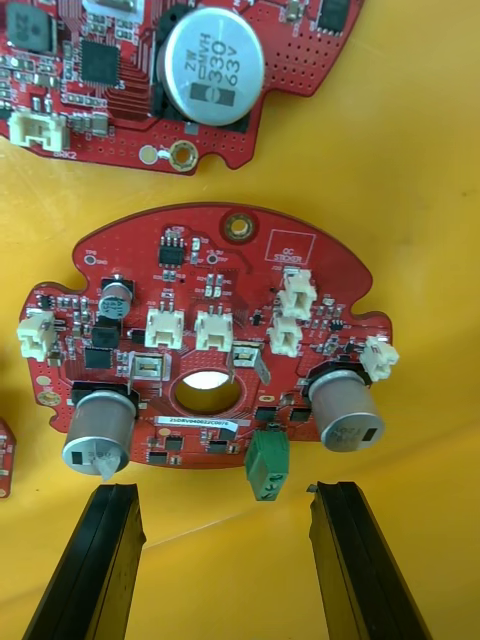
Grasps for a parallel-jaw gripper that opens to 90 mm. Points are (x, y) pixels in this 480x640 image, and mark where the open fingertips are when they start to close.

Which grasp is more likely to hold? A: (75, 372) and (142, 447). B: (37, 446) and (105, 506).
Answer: A

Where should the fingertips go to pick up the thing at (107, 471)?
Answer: [[25, 406], [176, 425]]

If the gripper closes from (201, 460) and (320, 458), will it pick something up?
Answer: Yes

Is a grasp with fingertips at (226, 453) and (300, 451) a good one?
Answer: Yes

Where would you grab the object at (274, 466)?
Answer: [[214, 451], [309, 457]]

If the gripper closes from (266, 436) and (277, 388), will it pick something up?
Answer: No

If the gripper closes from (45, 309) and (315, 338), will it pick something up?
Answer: No

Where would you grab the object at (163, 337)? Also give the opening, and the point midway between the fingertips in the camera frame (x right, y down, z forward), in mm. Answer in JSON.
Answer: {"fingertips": [[182, 368], [197, 271]], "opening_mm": 29, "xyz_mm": [-9, 3, 90]}

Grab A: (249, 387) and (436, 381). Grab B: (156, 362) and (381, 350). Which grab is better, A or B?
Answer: A

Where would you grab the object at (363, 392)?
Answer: [[239, 365], [434, 405]]

